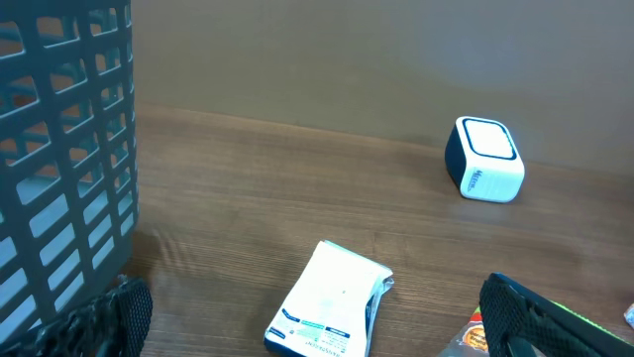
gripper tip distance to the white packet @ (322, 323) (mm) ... 174
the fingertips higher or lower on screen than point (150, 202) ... lower
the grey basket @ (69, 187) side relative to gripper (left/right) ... left
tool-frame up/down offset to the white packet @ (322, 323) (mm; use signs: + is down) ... 139
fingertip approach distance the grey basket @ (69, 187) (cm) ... 9.5
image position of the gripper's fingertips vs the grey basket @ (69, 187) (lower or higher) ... lower
